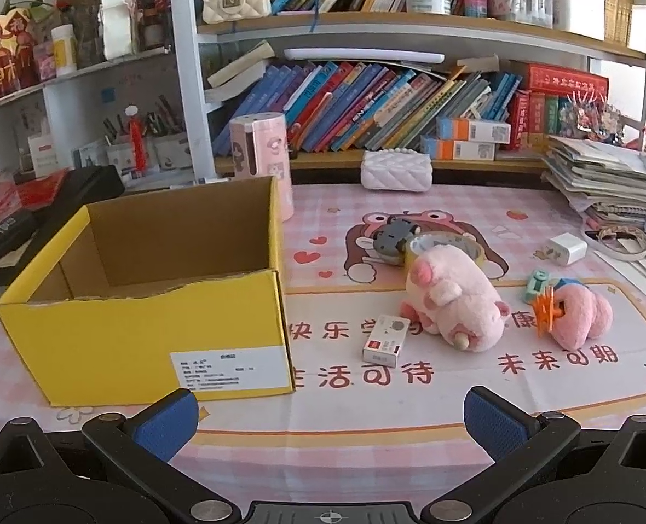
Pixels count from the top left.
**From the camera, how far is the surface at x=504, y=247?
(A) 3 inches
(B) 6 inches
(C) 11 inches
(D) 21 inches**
(D)

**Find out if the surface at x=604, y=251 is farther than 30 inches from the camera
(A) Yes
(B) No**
(B)

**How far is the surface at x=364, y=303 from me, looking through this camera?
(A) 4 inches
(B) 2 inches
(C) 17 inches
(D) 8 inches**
(C)

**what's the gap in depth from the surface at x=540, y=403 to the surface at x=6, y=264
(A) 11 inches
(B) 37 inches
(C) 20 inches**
(A)

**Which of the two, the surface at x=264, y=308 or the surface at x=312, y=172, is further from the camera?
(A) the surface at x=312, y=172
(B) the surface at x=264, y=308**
(A)

